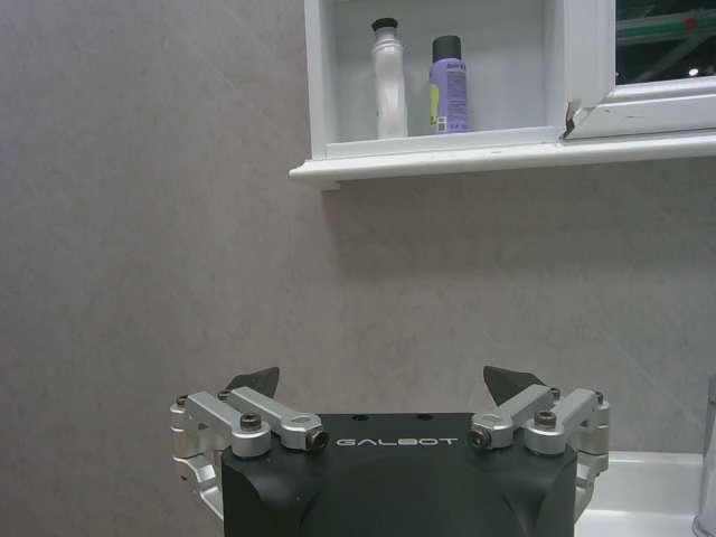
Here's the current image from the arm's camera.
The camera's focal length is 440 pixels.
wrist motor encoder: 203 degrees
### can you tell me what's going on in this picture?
a robot gripper is in front of a grey wall, below a white wall cabinet with two bottle-like containers on an open shelf.

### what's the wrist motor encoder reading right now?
the wrist motor encoder reads 203 degrees.

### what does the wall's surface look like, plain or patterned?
grey with faint mottling

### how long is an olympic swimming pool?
50 metres

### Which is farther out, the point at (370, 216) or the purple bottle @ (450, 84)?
the point at (370, 216)

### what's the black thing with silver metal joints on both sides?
a robot gripper

